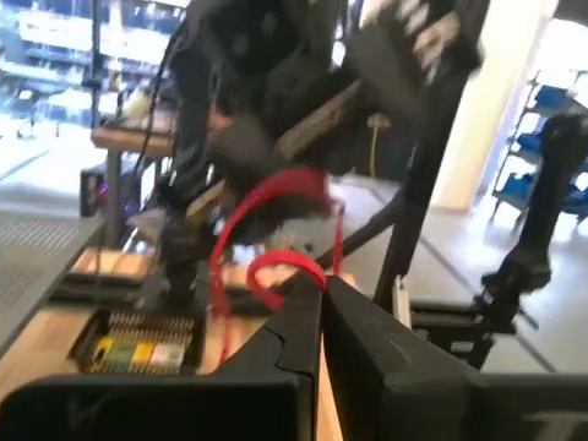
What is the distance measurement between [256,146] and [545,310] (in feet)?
10.27

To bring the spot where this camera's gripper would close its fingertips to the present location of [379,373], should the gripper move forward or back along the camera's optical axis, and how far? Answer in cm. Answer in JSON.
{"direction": "back", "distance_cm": 5.0}

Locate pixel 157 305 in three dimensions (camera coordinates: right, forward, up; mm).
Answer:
(-214, 613, -133)

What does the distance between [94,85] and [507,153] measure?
425.3 cm

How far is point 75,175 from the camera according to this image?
11.365 feet

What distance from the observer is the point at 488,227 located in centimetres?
415.3

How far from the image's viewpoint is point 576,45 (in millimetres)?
3955

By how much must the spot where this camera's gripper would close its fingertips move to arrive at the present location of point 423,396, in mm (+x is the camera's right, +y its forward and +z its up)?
(7, -63, -1)

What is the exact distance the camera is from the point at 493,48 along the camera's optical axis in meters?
3.72

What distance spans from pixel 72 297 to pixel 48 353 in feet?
0.40

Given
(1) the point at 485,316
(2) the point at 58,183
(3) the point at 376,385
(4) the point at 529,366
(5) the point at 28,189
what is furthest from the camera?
(2) the point at 58,183

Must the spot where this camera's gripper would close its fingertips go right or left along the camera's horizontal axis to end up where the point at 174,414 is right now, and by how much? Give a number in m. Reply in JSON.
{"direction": "left", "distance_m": 0.019}

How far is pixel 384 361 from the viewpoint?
0.06 metres

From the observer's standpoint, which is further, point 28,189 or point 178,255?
point 28,189

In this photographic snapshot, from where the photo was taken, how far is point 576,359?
7.332 feet

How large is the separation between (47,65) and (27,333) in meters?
4.15

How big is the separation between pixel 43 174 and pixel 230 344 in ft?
11.50

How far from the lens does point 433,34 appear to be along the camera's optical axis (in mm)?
210

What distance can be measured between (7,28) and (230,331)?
4.42 m

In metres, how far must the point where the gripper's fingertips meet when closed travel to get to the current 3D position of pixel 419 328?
0.69

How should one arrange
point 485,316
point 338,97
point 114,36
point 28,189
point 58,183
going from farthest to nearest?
point 114,36 > point 58,183 > point 28,189 > point 485,316 > point 338,97

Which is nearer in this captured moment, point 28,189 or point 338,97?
point 338,97

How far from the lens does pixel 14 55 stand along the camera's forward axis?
12.194ft

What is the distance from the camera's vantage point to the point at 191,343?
0.56m

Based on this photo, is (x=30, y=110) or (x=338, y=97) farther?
(x=30, y=110)

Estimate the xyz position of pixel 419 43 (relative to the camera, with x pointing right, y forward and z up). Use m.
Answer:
(0.066, 0.209, 0.093)

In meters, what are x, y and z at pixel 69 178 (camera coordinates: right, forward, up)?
(-1.948, 3.380, 0.366)
